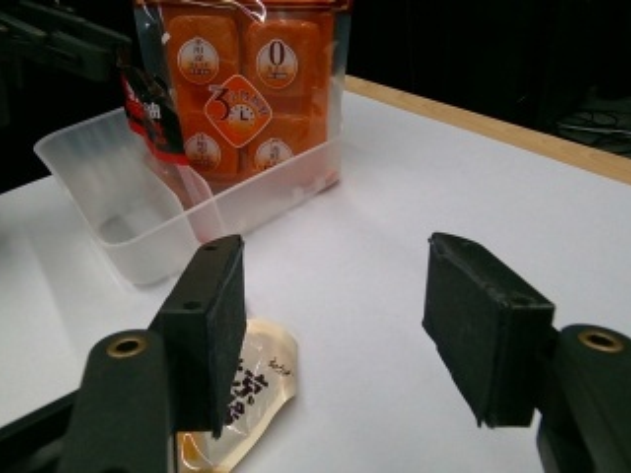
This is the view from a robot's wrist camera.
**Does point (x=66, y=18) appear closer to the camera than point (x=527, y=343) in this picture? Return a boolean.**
false

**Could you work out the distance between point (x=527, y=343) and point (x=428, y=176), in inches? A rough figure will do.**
13 in

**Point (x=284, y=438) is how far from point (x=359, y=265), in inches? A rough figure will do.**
5 in

